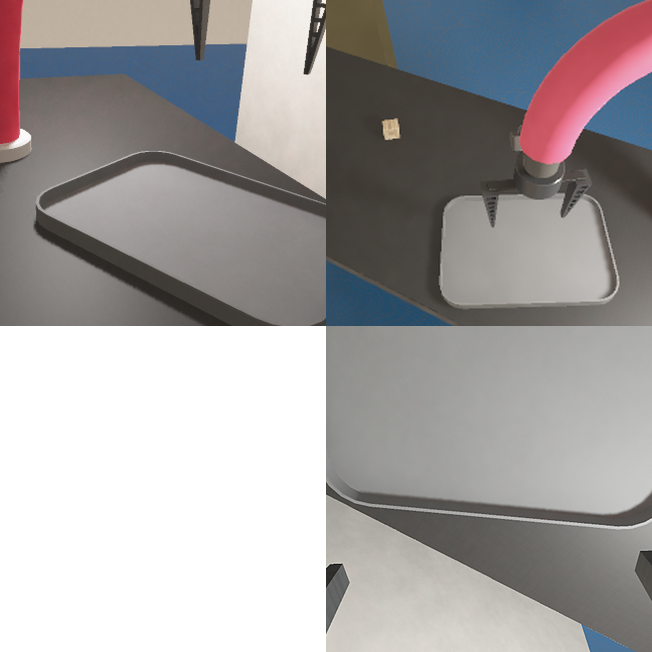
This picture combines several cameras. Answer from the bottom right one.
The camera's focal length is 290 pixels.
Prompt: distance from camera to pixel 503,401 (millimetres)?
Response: 234 mm

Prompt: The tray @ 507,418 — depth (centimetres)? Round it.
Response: 24 cm

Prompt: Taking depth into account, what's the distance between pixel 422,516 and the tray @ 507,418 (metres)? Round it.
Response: 0.13 m

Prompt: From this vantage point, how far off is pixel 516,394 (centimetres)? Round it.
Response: 23 cm

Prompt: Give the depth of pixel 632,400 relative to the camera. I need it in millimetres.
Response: 232 mm

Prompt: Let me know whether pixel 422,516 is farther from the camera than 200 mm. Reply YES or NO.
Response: YES

